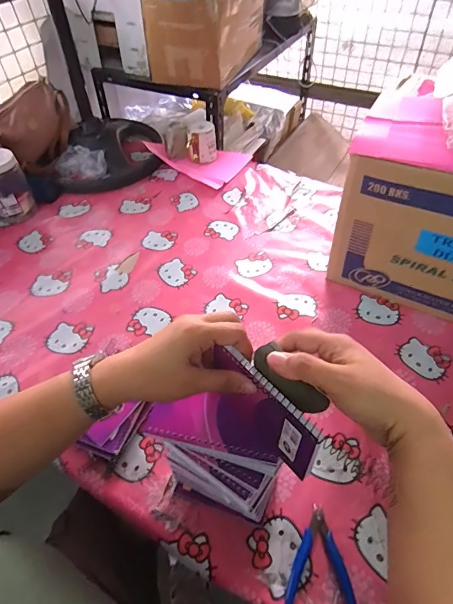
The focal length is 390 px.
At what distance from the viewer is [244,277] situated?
84.6 cm

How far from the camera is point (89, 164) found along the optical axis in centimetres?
107.0

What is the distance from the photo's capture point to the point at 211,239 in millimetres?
933

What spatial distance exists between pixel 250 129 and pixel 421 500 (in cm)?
132.2

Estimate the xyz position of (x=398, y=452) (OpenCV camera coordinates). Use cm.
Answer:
(12.8, 11.2, 29.2)

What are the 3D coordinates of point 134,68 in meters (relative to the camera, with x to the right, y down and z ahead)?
(-0.280, -0.710, 1.183)

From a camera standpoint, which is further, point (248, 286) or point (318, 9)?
point (318, 9)

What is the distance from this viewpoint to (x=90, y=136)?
112.0cm

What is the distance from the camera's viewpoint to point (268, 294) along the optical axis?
81.3 cm

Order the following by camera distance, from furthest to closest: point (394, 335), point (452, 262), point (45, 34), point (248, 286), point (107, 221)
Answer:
point (45, 34), point (107, 221), point (248, 286), point (394, 335), point (452, 262)

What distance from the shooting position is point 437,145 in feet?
1.906

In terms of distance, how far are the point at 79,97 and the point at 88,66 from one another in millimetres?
104

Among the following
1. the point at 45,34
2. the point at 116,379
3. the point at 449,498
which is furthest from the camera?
the point at 45,34

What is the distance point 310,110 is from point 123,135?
0.979m

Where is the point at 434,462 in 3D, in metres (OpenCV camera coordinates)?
(0.147, 0.114, 0.278)

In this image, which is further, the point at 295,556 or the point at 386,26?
the point at 386,26

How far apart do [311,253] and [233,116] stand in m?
0.753

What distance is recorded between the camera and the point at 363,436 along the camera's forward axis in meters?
0.622

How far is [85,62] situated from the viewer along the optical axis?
123.2 centimetres

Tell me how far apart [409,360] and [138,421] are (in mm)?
476

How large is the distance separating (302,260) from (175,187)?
43.0 centimetres

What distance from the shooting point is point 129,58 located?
116.1cm

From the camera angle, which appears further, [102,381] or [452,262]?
[452,262]
